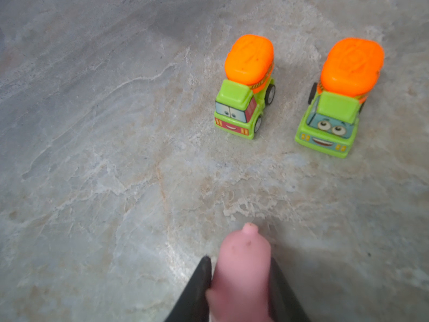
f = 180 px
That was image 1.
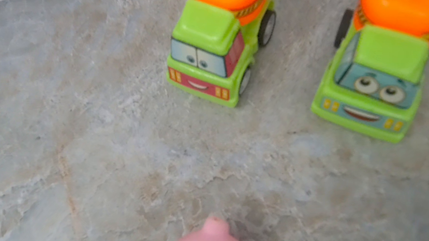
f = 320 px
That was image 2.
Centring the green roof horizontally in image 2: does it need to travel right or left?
Left
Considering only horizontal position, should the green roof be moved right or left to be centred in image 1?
Left
